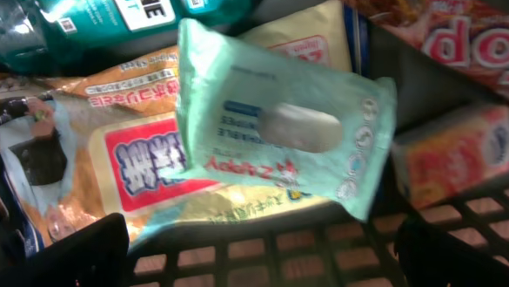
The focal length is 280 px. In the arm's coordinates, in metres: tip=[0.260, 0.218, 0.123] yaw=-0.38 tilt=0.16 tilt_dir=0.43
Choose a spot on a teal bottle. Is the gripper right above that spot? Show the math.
Teal bottle: pixel (110, 8)
Where the gripper would land: (247, 159)
Offset right in the image: about -0.063 m
Offset up in the image: about 0.073 m
Image right, in the arm's axes = (cos(yaw), sin(yaw)) = (cos(-0.38), sin(-0.38)) = (0.929, -0.371)
Image up, in the arm's axes = (-sin(yaw), cos(yaw)) = (0.371, 0.929)
Move = offset right * image right + offset up * image up = -0.063 * (0.929, -0.371) + 0.073 * (0.371, 0.929) = (-0.031, 0.091) m
Goal = tip + move = (0.260, 0.218) + (-0.031, 0.091) = (0.229, 0.309) m
Length of the move = sqrt((-0.031)^2 + 0.091^2) = 0.096 m
Lined up (within 0.02 m)? 0.096 >= 0.02, so no
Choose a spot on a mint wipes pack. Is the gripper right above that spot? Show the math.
Mint wipes pack: pixel (279, 130)
Where the gripper would land: (247, 159)
Offset right in the image: about 0.017 m
Offset up in the image: about 0.015 m
Image right, in the arm's axes = (cos(yaw), sin(yaw)) = (cos(-0.38), sin(-0.38)) = (0.929, -0.371)
Image up, in the arm's axes = (-sin(yaw), cos(yaw)) = (0.371, 0.929)
Move = offset right * image right + offset up * image up = 0.017 * (0.929, -0.371) + 0.015 * (0.371, 0.929) = (0.021, 0.008) m
Goal = tip + move = (0.260, 0.218) + (0.021, 0.008) = (0.281, 0.226) m
Length of the move = sqrt(0.021^2 + 0.008^2) = 0.022 m
Lined up (within 0.02 m)? 0.022 >= 0.02, so no
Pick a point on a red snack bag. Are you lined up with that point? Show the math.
Red snack bag: pixel (467, 33)
Where the gripper would land: (247, 159)
Offset right in the image: about 0.131 m
Offset up in the image: about 0.064 m
Image right, in the arm's axes = (cos(yaw), sin(yaw)) = (cos(-0.38), sin(-0.38)) = (0.929, -0.371)
Image up, in the arm's axes = (-sin(yaw), cos(yaw)) = (0.371, 0.929)
Move = offset right * image right + offset up * image up = 0.131 * (0.929, -0.371) + 0.064 * (0.371, 0.929) = (0.145, 0.011) m
Goal = tip + move = (0.260, 0.218) + (0.145, 0.011) = (0.405, 0.229) m
Length of the move = sqrt(0.145^2 + 0.011^2) = 0.145 m
Lined up (within 0.02 m)? 0.145 >= 0.02, so no
